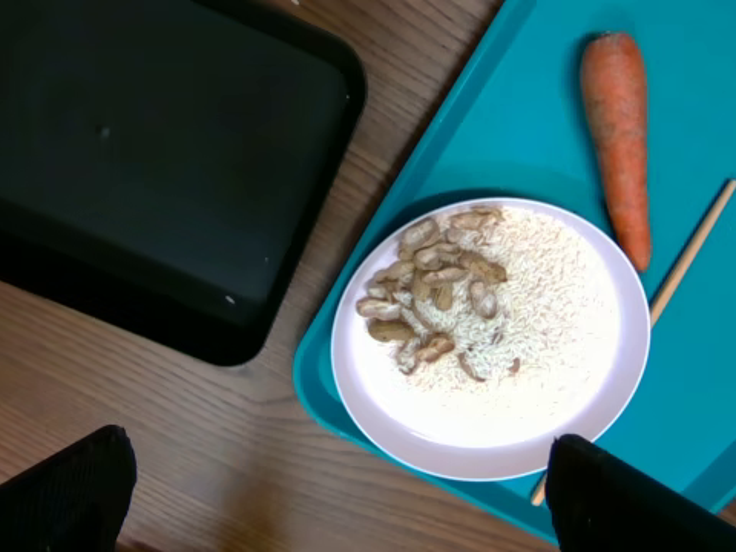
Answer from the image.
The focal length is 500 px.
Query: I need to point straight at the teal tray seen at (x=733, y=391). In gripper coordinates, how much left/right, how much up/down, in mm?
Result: Right by 254 millimeters, down by 135 millimeters
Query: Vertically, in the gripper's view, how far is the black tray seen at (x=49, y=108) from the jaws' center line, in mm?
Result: Up by 35 millimeters
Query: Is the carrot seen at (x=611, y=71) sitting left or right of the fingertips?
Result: Right
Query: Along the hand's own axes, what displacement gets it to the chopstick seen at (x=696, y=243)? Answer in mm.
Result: Right by 207 millimeters, down by 36 millimeters, forward by 196 millimeters
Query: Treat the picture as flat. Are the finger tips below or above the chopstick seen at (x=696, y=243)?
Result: Below
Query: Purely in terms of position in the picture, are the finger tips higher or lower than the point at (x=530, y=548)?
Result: Higher
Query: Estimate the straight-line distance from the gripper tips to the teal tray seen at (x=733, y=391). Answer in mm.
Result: 341 millimeters
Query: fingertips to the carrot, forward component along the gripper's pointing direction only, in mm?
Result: 188 millimeters
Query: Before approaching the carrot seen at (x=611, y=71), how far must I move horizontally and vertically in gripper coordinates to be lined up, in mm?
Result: Right by 130 millimeters, up by 56 millimeters
